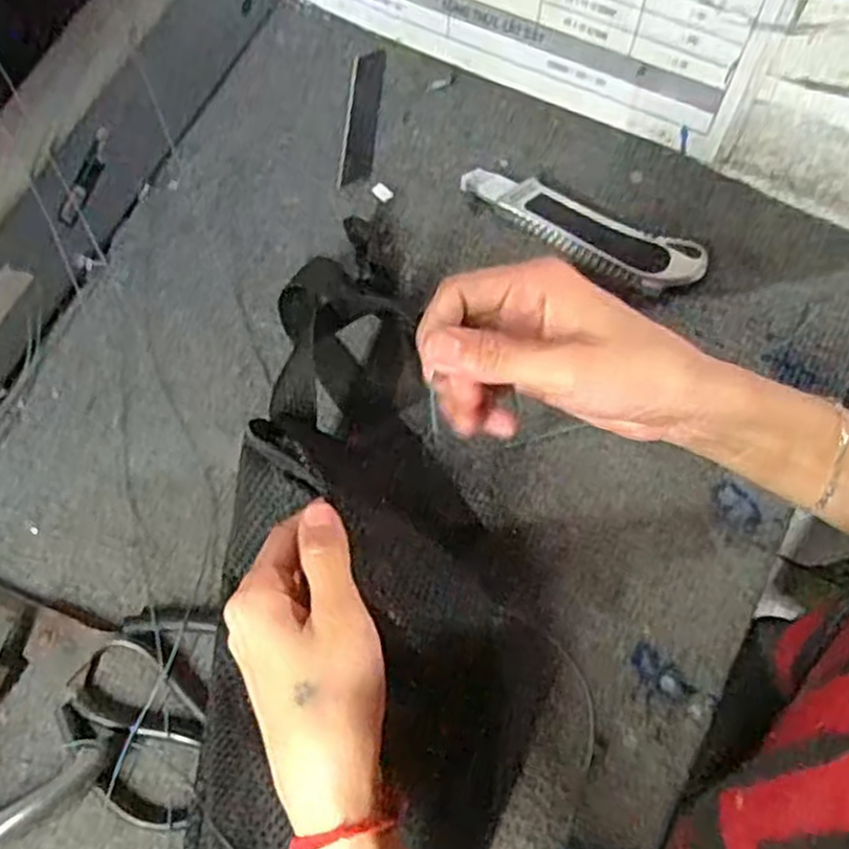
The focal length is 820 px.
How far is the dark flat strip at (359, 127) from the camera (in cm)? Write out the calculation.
Edge pixels: (370, 50), (354, 185)
Actual size parallel to the image plane: about 8.5 cm
Apparent size = sqrt((370 - 354)^2 + (185 - 50)^2) = 136 px
Depth = focal length * actual size / apparent size = 820 * 8.5 / 136 = 51.2 cm
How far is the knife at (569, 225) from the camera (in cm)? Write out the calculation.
Edge pixels: (459, 184), (701, 281)
Actual size parallel to the image plane: about 15.1 cm
Apparent size = sqrt((701 - 459)^2 + (281 - 184)^2) = 261 px
Depth = focal length * actual size / apparent size = 820 * 15.1 / 261 = 47.4 cm
